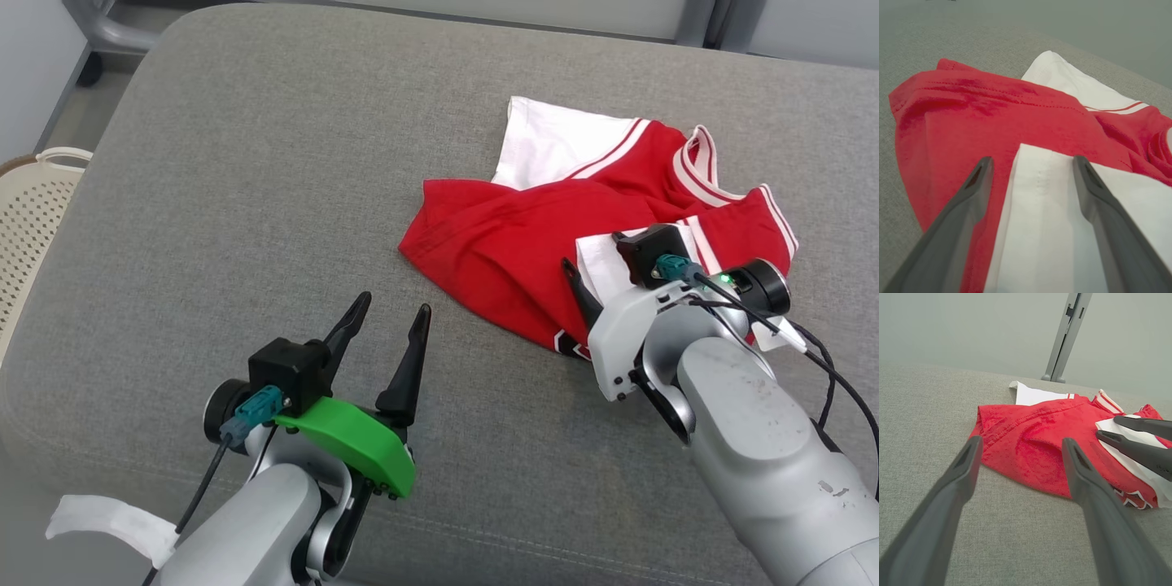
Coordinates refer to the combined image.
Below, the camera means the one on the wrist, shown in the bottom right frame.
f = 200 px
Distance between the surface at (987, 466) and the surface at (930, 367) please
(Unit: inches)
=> It comes to 11.2 inches.
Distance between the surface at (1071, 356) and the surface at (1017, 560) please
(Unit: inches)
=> It comes to 30.5 inches.
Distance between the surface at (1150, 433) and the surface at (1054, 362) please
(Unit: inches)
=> It comes to 25.2 inches.
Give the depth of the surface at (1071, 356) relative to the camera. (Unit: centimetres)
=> The depth is 78.5 centimetres.
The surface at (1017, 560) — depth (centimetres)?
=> 17.6 centimetres, roughly.
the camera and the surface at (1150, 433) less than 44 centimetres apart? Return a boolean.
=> true
